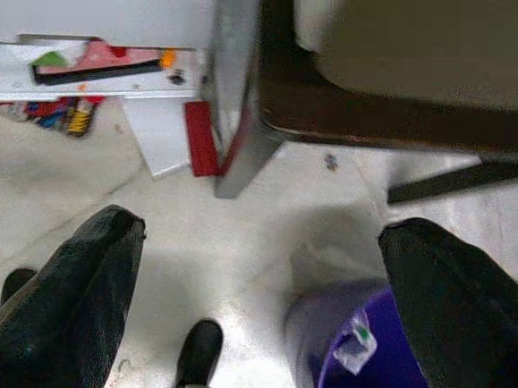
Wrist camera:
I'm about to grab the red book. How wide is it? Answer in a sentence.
The real-world width of the red book is close to 4.7 cm.
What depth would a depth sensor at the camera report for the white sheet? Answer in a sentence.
From the viewpoint of this photo, the white sheet is 67.9 cm away.
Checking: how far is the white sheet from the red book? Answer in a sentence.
From the white sheet to the red book it is 8.5 cm.
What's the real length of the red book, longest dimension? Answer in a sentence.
End to end, the red book spans about 13.9 cm.
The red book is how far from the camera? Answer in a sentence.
The range from the camera to the red book is 67.6 cm.
